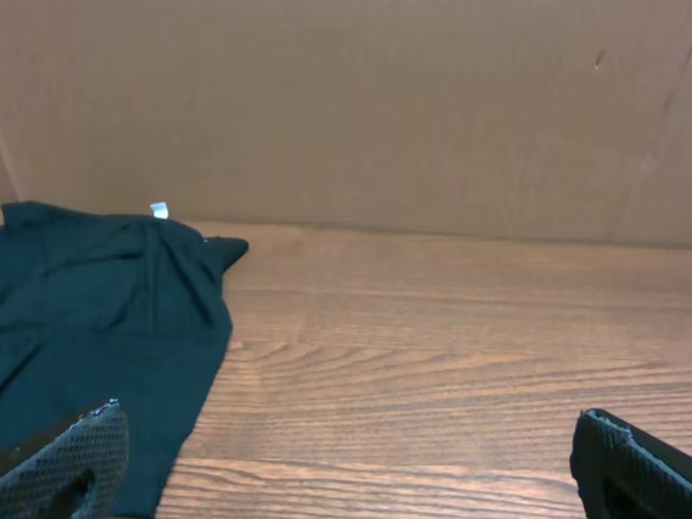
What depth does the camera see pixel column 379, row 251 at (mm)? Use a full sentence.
The distance from the camera to pixel column 379, row 251 is 573 mm.
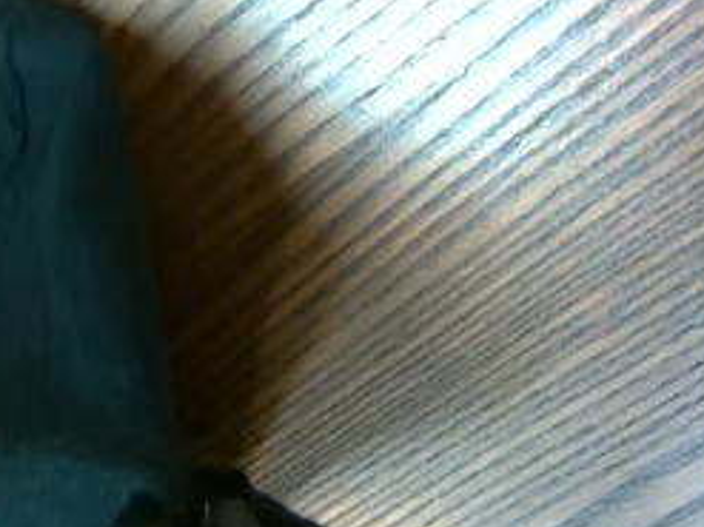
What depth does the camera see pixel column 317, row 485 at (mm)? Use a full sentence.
The distance from the camera to pixel column 317, row 485 is 227 mm.
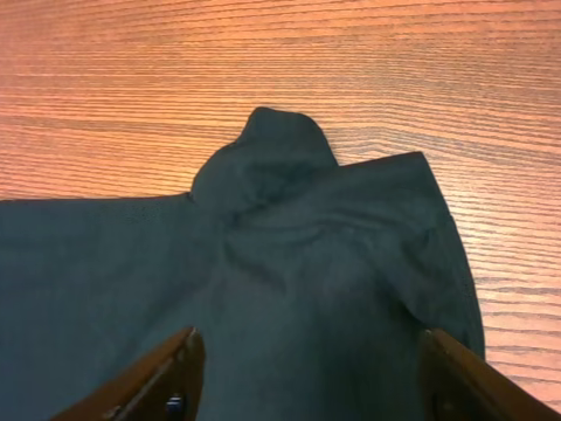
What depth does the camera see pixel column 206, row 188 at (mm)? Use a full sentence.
The distance from the camera to pixel column 206, row 188 is 302 mm.
